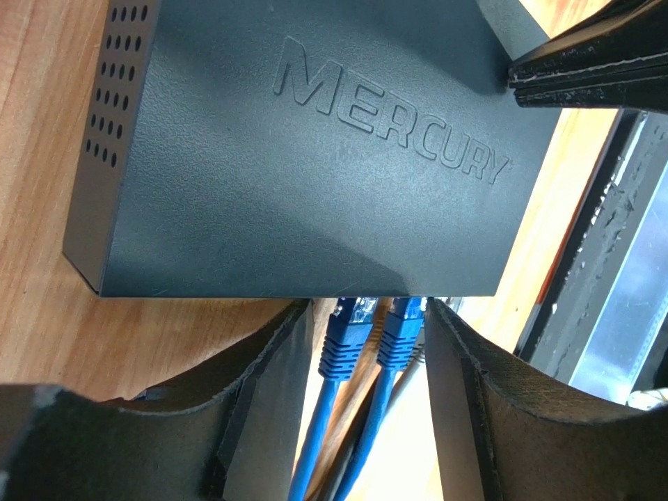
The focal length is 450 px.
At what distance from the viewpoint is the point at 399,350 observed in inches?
6.75

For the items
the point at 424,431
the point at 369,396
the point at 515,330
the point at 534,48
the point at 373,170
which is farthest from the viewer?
the point at 515,330

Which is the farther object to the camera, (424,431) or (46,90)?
(424,431)

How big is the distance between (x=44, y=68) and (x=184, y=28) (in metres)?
0.03

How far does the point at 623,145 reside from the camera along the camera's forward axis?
1.034ft

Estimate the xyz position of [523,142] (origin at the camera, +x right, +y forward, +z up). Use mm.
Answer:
(70, 162, 40)

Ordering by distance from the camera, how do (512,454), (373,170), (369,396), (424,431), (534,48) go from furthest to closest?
(424,431)
(369,396)
(534,48)
(373,170)
(512,454)

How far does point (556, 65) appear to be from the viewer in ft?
0.40

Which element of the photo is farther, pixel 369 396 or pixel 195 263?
pixel 369 396

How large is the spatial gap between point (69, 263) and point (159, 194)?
0.116 ft

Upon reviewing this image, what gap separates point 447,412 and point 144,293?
6.8 cm

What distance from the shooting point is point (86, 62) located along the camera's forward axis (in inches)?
3.61

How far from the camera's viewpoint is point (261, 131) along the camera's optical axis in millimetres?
91

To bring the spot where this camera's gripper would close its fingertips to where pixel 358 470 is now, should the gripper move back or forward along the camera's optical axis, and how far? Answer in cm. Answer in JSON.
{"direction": "forward", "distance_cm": 3.8}

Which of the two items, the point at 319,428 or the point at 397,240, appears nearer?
the point at 397,240

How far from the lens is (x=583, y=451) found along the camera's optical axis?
4.3cm

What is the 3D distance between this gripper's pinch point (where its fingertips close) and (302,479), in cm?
6.4

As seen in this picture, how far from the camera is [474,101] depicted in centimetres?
13.4

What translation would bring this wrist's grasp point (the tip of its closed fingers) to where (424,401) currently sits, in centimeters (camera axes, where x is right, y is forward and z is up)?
(3.8, 8.9, -6.0)

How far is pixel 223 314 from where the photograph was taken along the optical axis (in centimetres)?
13.3

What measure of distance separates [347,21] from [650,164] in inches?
14.74

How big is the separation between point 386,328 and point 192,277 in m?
0.10

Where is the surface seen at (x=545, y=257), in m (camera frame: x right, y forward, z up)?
(0.139, 0.285, -0.005)

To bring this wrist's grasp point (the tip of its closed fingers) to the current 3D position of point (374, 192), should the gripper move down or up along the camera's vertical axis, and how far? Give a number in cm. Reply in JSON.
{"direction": "up", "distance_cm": 3.6}

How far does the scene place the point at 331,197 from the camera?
0.359 feet

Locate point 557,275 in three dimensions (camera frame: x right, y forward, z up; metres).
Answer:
(0.168, 0.326, -0.019)

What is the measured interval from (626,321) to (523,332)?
0.889 feet
